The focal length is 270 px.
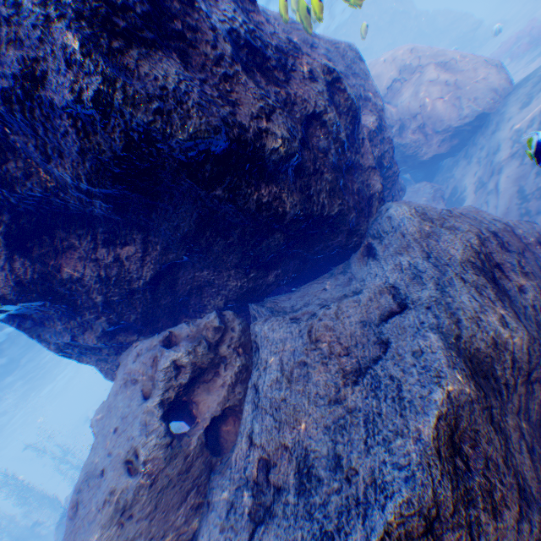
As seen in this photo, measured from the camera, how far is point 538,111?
721cm

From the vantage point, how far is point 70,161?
246 cm

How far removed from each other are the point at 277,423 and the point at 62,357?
4119 centimetres

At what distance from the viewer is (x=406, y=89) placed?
11180 mm

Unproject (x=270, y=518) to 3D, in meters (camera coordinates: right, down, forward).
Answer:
(0.00, 2.45, 2.67)

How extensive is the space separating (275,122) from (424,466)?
3.46m

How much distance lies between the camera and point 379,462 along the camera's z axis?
90.0 inches

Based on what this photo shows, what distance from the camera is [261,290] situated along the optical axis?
5242 mm

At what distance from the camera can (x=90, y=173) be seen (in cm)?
253

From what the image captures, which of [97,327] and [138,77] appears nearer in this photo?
[138,77]

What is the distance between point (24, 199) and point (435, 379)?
4.53m

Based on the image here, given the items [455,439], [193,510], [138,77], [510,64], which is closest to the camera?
[138,77]

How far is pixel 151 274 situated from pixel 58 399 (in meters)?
75.0

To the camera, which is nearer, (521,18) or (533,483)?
(533,483)

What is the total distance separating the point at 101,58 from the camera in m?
1.97

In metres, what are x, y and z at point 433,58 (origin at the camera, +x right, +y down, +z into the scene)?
(6.73, -8.76, 11.20)

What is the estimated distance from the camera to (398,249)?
13.3 ft

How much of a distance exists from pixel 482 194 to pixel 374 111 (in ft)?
15.2

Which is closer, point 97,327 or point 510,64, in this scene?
point 97,327

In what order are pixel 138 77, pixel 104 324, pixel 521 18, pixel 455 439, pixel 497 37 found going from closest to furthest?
pixel 138 77
pixel 455 439
pixel 104 324
pixel 521 18
pixel 497 37

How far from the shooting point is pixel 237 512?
2.99 meters

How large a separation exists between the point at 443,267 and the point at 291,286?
11.7 ft

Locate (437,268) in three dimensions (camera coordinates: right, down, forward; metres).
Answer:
(2.14, -0.03, 3.47)
